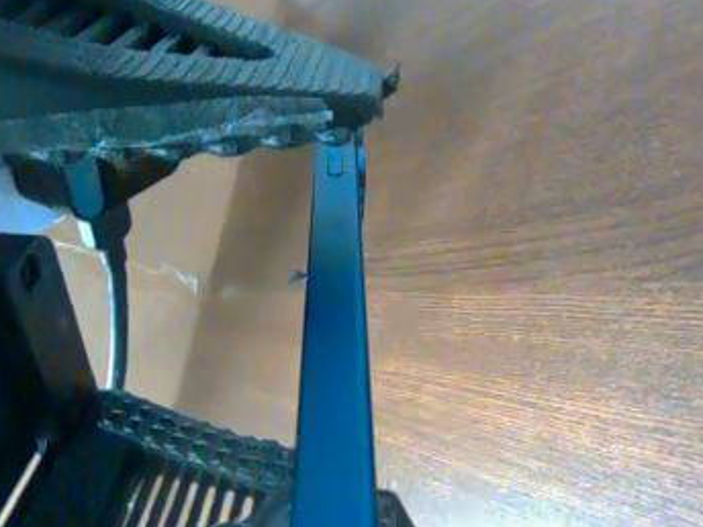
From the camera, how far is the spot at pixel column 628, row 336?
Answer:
It's about 283 millimeters away.
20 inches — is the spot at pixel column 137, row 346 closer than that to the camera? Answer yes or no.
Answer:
No
